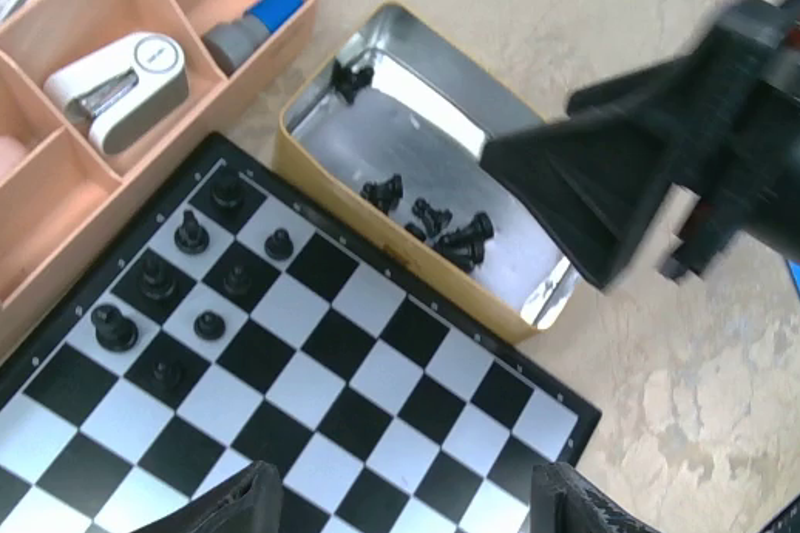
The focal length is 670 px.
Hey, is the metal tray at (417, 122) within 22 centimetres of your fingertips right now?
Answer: No.
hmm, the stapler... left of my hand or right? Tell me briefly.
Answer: That's left.
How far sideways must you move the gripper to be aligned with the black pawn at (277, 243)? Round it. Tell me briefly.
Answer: Best guess: 9 centimetres left.
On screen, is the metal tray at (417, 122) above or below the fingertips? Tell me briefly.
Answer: The metal tray at (417, 122) appears above the fingertips in the picture.
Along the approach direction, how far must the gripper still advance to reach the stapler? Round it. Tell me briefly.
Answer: Something like 24 centimetres.
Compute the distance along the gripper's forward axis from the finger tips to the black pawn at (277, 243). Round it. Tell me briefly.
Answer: Something like 21 centimetres.
